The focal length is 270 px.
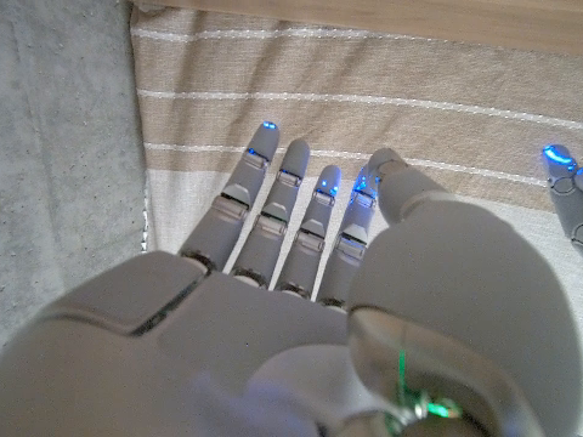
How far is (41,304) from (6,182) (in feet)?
0.730

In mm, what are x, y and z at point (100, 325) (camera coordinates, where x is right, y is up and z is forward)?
(-38, -20, 56)

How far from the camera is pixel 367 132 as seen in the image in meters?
0.576

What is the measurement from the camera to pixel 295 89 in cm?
58.4

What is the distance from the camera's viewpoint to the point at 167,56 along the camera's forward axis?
0.623m

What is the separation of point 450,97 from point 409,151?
0.380 ft

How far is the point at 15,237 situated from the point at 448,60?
0.826 meters

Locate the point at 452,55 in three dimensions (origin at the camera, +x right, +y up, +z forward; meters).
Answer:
(0.305, 0.285, 0.496)

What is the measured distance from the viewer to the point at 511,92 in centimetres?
49.0

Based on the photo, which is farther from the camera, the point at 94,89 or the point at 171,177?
the point at 171,177

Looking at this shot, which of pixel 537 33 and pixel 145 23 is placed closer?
pixel 537 33

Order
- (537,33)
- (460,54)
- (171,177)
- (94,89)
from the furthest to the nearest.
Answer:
(171,177) > (94,89) > (460,54) > (537,33)

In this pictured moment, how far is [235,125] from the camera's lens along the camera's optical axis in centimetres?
63.8

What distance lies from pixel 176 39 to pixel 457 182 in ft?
2.183

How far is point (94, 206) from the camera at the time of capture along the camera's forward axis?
2.078ft

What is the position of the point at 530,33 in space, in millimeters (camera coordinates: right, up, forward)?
(362, 259, 389)

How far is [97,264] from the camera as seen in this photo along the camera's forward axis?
66.5cm

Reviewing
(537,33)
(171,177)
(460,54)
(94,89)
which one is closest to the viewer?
(537,33)

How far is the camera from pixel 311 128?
23.63 inches

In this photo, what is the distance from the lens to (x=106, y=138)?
634mm

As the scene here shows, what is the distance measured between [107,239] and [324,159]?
1.789 feet

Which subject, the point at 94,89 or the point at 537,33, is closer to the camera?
the point at 537,33

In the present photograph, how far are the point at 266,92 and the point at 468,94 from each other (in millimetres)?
409
